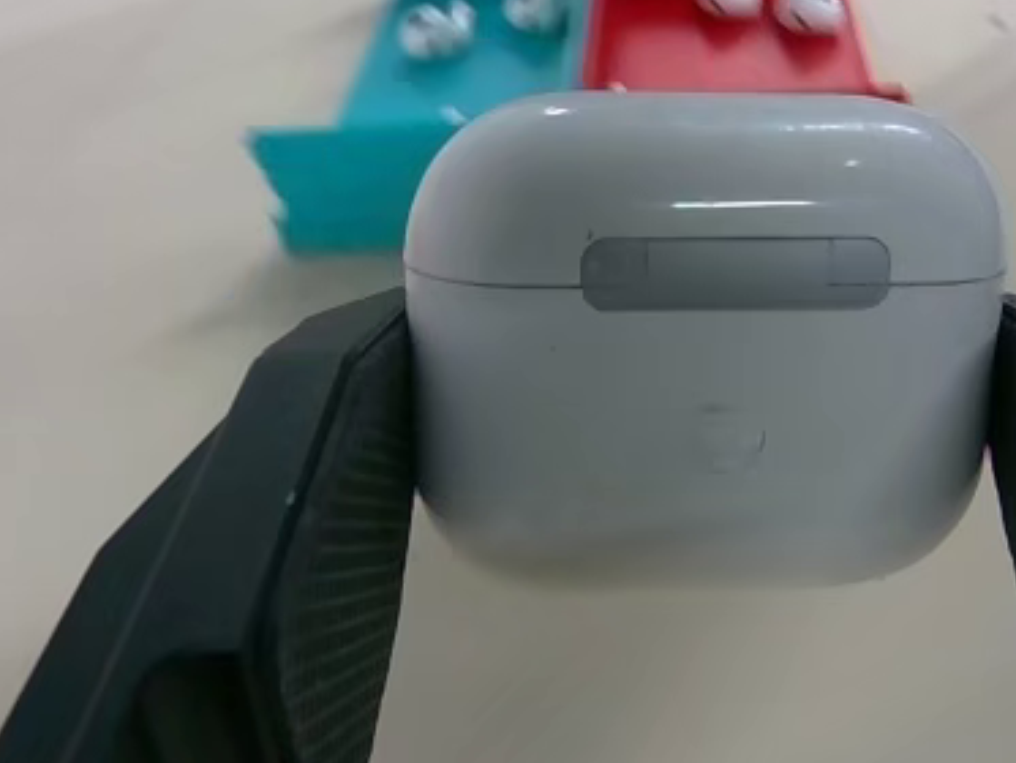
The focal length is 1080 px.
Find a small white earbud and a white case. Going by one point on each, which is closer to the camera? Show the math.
Small white earbud: pixel (804, 4), depth ≈ 34.5 cm
White case: pixel (701, 317), depth ≈ 8.8 cm
Depths: 8.8 < 34.5
Closer: white case
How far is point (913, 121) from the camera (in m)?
0.09
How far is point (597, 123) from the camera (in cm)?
8.9
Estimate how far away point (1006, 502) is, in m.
0.10
